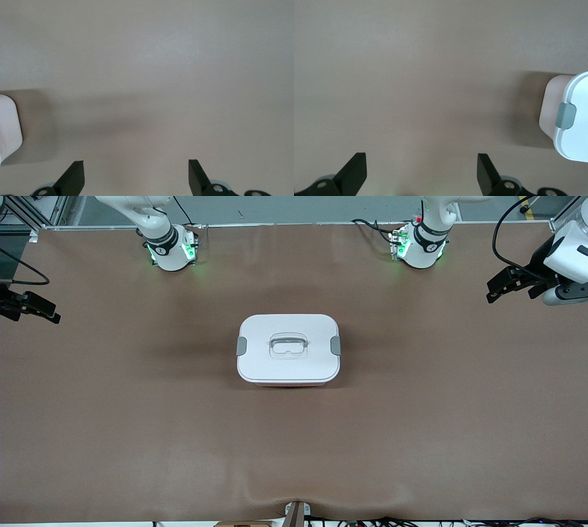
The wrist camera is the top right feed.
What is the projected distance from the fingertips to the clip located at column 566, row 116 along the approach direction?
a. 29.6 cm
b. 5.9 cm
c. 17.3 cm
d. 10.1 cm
a.
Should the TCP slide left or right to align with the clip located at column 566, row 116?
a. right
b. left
a.
